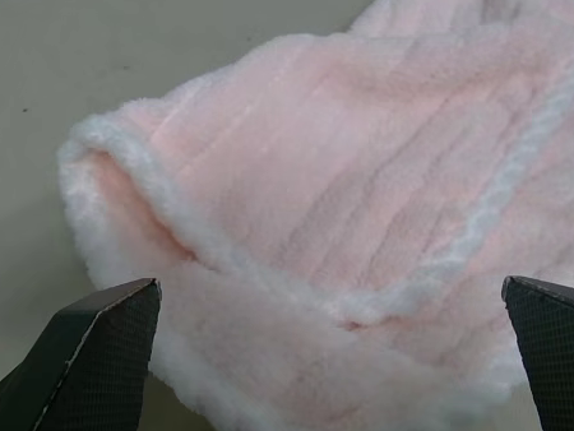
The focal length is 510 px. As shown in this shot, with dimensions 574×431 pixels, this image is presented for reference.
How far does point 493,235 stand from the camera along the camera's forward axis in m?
0.15

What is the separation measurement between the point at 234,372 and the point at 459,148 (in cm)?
10.6

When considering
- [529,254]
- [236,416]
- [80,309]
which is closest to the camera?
[80,309]

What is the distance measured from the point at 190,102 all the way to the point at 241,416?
97mm

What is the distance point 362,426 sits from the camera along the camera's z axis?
0.11 metres

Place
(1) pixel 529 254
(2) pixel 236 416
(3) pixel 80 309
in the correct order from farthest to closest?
(1) pixel 529 254 → (2) pixel 236 416 → (3) pixel 80 309

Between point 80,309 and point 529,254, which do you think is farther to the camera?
point 529,254

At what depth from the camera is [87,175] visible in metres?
0.14

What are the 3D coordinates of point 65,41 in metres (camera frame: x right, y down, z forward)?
(-0.096, -0.076, 0.223)

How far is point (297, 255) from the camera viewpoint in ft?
0.47

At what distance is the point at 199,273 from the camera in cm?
13.3

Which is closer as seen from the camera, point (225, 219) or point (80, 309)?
point (80, 309)

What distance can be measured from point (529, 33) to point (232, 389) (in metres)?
0.17

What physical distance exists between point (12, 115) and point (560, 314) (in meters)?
0.20

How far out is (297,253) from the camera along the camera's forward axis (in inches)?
5.64

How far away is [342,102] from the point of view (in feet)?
0.58

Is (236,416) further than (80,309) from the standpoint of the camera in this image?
Yes

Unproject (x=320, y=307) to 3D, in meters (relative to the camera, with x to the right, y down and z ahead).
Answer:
(0.009, 0.024, 0.129)

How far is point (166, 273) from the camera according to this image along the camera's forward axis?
0.429 ft

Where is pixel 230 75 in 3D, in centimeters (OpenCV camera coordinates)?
(-1.8, -4.5, 16.6)

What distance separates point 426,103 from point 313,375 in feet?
0.35

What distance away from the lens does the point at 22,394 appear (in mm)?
60

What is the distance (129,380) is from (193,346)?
0.098 feet
